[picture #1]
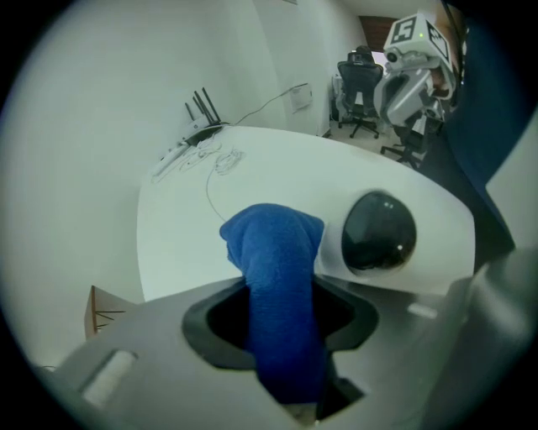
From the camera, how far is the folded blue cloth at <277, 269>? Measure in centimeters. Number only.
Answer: 8.4
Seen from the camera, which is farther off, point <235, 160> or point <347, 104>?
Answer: point <347, 104>
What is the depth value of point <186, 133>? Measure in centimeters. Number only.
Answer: 47.6
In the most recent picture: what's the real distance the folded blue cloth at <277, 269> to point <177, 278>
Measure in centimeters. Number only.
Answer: 22.6
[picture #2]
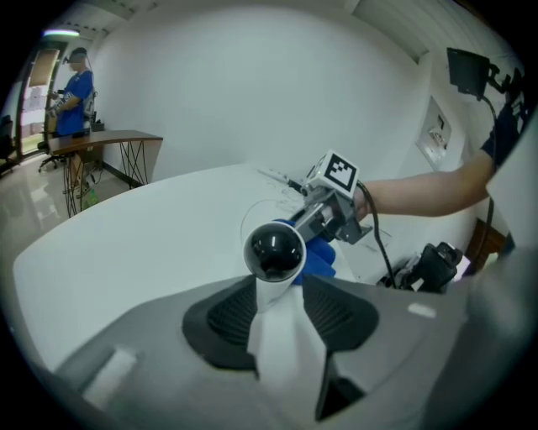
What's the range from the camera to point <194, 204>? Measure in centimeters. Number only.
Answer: 27.4
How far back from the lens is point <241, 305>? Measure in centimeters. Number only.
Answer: 8.4
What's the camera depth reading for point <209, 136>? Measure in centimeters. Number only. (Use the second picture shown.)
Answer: 89.5
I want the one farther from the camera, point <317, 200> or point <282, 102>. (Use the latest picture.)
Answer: point <282, 102>
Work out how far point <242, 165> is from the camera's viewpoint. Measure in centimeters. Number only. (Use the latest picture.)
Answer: 86.6
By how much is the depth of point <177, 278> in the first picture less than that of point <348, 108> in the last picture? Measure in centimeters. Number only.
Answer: 49.2
